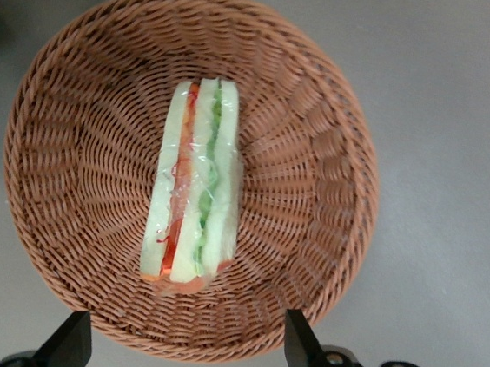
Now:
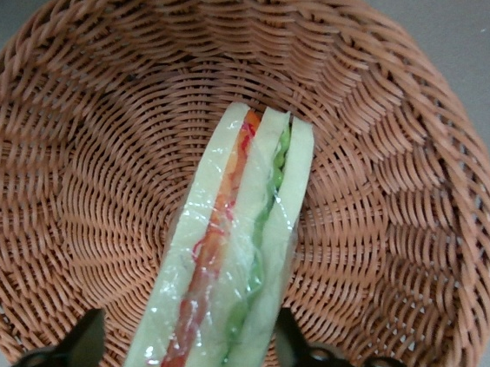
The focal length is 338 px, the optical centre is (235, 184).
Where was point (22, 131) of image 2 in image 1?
[42, 142]
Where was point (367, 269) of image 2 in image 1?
[306, 176]
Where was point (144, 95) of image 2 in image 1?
[121, 95]
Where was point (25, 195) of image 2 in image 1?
[54, 190]
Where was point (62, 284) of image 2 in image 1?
[95, 251]
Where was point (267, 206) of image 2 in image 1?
[213, 137]
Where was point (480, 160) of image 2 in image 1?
[335, 72]
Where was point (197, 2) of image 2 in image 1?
[139, 21]
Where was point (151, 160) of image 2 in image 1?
[137, 139]
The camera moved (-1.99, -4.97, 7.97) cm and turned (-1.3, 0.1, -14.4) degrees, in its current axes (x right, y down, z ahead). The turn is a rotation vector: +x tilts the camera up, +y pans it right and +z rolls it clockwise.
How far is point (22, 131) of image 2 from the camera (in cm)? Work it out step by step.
Match in image 1: (42, 142)
Lens distortion: small
Without the rotation = (42, 142) rotated by (1.3, -0.1, 14.4) degrees = (58, 87)
Parallax in y = 87 - 131 = -44 px
Pixels from centre = 87 - 184 = -97 px
Depth = (focal length × move down - pixels from centre × move ahead) / parallax = (338 × (-4.97) - (-97) × 7.97) / (-44) = (-1679.86 - (-773.09)) / (-44) = -906.77 / (-44) = 20.6 cm
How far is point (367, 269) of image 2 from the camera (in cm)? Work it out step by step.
Match in image 1: (306, 176)
Lens distortion: small
Without the rotation = (306, 176) rotated by (1.3, -0.1, 14.4) degrees = (306, 186)
Parallax in y = 186 - 269 = -83 px
Pixels from centre = 186 - 184 = 2 px
Depth = (focal length × move down - pixels from centre × move ahead) / parallax = (338 × (-4.97) - 2 × 7.97) / (-83) = (-1679.86 - 15.94) / (-83) = -1695.8 / (-83) = 20.4 cm
